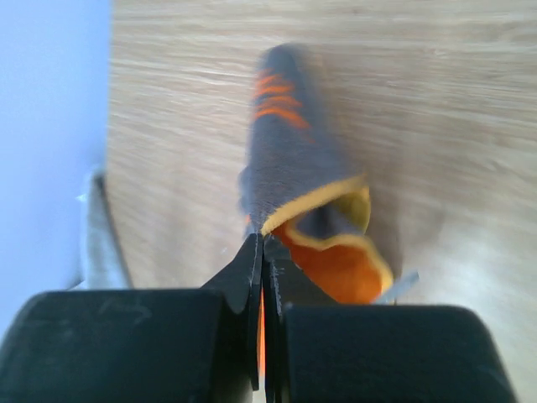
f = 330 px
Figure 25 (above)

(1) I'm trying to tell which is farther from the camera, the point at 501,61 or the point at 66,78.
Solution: The point at 66,78.
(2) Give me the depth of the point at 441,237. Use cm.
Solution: 23.8cm.
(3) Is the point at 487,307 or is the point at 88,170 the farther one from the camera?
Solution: The point at 88,170.
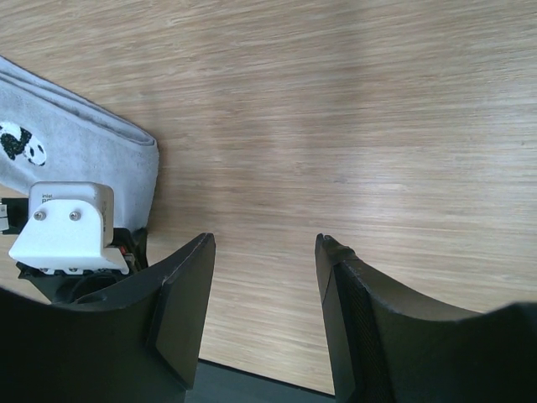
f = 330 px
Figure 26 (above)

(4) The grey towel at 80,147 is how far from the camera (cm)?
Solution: 33.4cm.
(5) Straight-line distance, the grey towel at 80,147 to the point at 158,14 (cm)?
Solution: 15.9cm.
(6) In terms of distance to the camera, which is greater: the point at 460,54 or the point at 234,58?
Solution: The point at 234,58.
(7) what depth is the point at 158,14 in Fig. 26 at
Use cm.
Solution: 26.0cm.
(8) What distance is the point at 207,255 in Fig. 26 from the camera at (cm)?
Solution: 13.3cm.
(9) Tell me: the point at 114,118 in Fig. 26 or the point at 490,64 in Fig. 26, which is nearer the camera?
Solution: The point at 490,64 in Fig. 26.
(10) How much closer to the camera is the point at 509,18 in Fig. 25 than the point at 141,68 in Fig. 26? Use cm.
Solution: 8.5cm.
